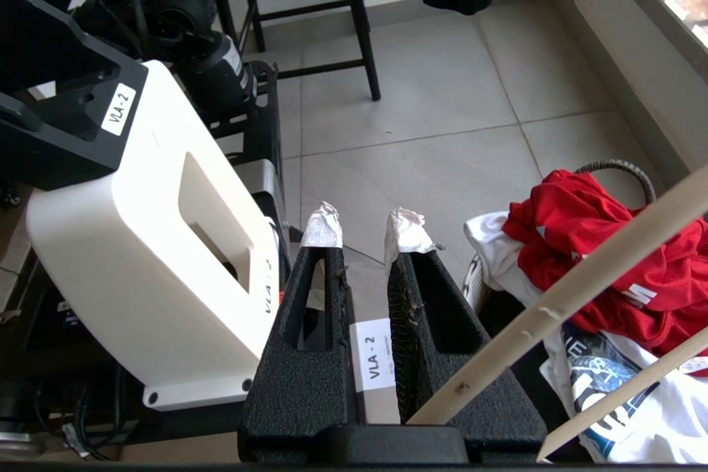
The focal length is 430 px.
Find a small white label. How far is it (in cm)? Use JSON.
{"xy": [370, 332], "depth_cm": 63.4}
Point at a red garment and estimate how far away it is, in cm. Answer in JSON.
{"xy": [682, 287], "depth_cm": 42.2}
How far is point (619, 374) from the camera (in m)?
0.452
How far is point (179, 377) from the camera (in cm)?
38.4
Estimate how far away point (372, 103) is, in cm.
134.6
